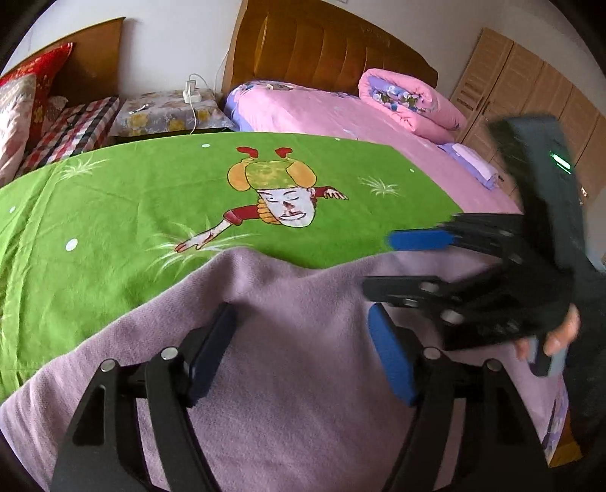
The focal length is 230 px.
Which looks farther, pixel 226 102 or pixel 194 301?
pixel 226 102

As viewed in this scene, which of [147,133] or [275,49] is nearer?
[147,133]

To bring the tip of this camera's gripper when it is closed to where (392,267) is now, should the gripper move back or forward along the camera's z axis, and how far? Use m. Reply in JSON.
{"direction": "forward", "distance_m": 0.042}

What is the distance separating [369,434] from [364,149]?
385mm

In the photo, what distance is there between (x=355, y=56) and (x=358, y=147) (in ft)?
4.17

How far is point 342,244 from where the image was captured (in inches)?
7.41

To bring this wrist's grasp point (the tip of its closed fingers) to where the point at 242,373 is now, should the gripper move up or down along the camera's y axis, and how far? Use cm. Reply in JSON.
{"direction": "down", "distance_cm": 2.3}

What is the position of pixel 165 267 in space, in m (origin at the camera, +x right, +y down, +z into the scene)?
(-0.085, 0.011, 0.128)

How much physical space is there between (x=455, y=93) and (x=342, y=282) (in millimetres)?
2874

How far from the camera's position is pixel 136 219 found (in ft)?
0.47

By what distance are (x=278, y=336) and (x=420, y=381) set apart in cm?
7.3

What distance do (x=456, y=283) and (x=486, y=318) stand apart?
29mm

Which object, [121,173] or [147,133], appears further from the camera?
[147,133]

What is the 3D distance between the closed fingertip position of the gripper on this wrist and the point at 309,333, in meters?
0.01

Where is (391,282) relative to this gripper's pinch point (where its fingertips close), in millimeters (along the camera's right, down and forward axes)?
(55, -15, 4)

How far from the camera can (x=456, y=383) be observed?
0.06 meters

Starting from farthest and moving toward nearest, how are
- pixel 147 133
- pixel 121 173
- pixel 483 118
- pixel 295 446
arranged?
1. pixel 483 118
2. pixel 147 133
3. pixel 121 173
4. pixel 295 446

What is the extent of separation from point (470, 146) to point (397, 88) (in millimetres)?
1512

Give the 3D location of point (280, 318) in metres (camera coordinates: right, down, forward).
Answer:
(-0.012, 0.036, 0.120)

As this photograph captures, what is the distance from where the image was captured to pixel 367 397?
104 mm

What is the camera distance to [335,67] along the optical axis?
1077 mm

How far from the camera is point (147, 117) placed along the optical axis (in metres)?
0.68

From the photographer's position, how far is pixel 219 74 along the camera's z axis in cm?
97.2

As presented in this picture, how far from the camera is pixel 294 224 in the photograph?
0.612ft

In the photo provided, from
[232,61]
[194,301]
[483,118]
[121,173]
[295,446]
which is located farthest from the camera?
[483,118]

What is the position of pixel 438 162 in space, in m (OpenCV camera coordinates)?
(0.576, -0.369, 0.830)

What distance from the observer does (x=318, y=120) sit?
690 mm
